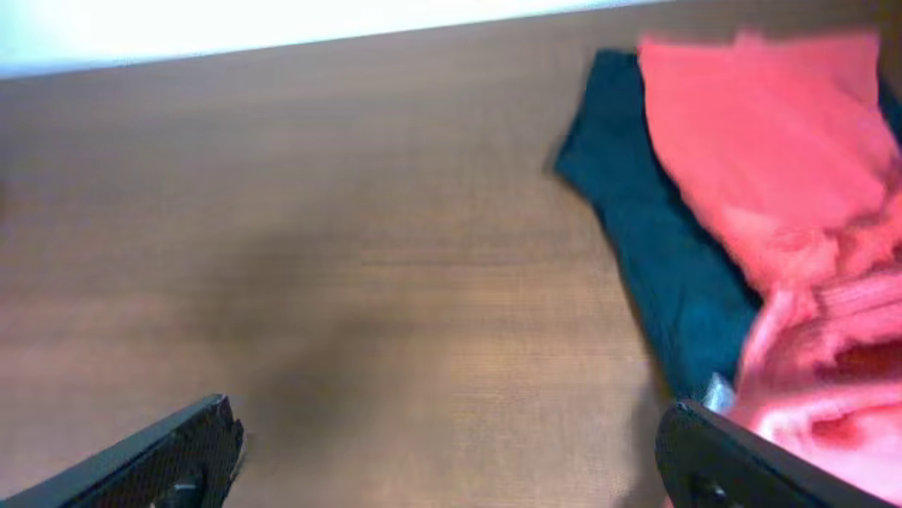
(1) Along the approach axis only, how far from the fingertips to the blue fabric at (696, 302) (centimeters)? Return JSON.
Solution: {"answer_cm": 20.7}
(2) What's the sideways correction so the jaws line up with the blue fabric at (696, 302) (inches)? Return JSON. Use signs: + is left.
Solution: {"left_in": -6.9}
